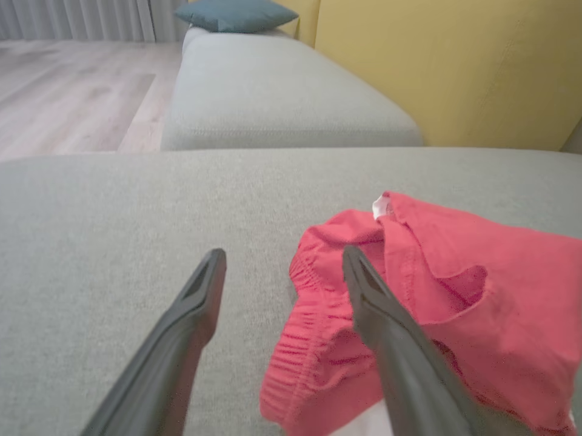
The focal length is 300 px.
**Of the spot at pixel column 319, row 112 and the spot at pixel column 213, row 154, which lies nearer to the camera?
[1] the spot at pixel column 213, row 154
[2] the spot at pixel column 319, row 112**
1

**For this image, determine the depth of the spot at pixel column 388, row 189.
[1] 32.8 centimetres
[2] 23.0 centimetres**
1

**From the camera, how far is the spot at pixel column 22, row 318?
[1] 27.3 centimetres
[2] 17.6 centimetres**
2

